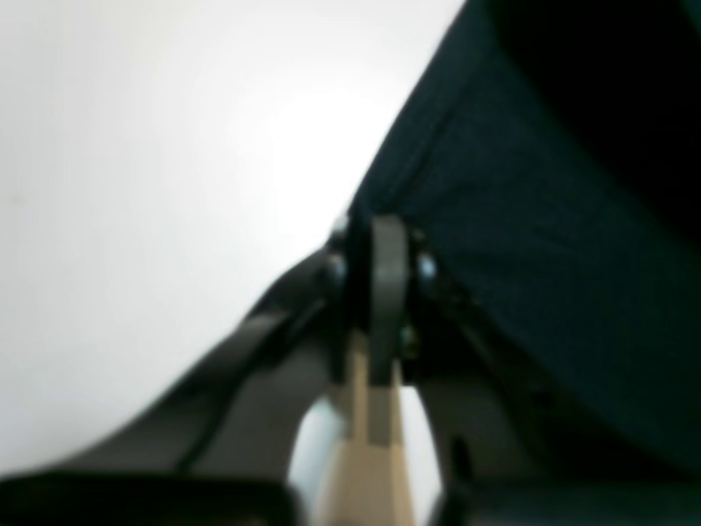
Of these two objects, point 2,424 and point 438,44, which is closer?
point 2,424

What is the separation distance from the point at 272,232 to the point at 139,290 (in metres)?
0.038

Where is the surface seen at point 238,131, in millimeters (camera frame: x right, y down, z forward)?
(-33, -40, 121)

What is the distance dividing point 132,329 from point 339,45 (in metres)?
0.107

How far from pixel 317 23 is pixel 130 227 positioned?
88 mm

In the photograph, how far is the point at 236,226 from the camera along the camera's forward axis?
11.5 cm

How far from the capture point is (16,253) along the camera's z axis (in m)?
0.106

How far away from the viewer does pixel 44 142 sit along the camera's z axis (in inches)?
4.46

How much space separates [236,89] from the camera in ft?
0.406

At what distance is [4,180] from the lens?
11.0 centimetres

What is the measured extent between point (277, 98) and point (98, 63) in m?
0.053

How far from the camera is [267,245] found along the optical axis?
0.375 feet

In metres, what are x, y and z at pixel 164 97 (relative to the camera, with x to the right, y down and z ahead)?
(-0.055, -0.049, 0.120)

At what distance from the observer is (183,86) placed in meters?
0.122

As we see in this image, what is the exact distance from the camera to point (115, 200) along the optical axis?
0.112m

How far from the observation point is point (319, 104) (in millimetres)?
126

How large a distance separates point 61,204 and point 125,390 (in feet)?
0.174

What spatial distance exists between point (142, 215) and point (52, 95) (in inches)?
1.76

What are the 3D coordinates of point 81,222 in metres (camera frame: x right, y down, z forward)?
(-0.072, -0.011, 0.110)
